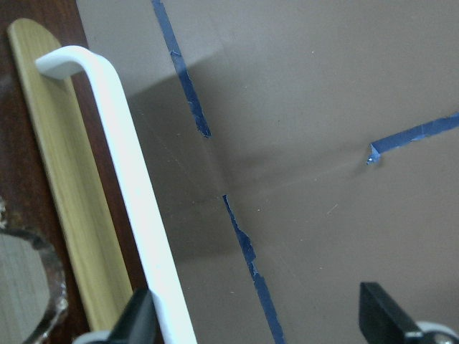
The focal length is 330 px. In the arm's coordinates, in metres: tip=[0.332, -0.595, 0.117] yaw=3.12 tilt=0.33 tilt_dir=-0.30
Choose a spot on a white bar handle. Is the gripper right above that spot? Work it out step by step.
White bar handle: pixel (66, 61)
Spot straight below the gripper: (291, 243)
Gap right in the image ≈ -0.085 m
Gap up in the image ≈ 0.113 m
Image right, in the arm's axes = (cos(yaw), sin(yaw)) = (cos(3.12), sin(3.12)) = (-1.000, 0.022)
Image up, in the arm's axes = (-sin(yaw), cos(yaw)) = (-0.022, -1.000)
Move = gap right × image right + gap up × image up = -0.085 × (-1.000, 0.022) + 0.113 × (-0.022, -1.000) = (0.083, -0.115) m
New position = tip + move = (0.332, -0.595) + (0.083, -0.115) = (0.415, -0.710) m
Length of the move = √(0.083² + (-0.115)²) = 0.142 m
Lined up (within 0.02 m)? 0.142 ≥ 0.02, so no
